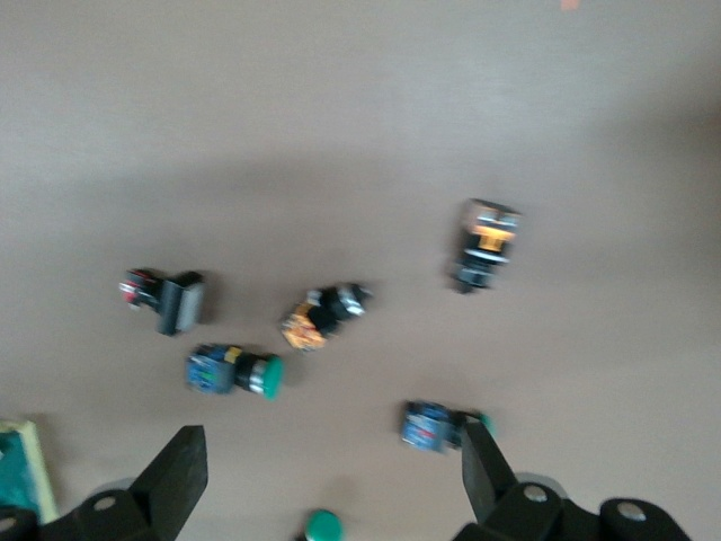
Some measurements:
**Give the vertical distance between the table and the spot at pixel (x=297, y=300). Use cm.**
0.0

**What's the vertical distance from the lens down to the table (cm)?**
36.2

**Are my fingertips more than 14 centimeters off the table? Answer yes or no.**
yes

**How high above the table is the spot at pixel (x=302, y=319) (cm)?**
2.5

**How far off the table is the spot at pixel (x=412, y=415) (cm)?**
2.1

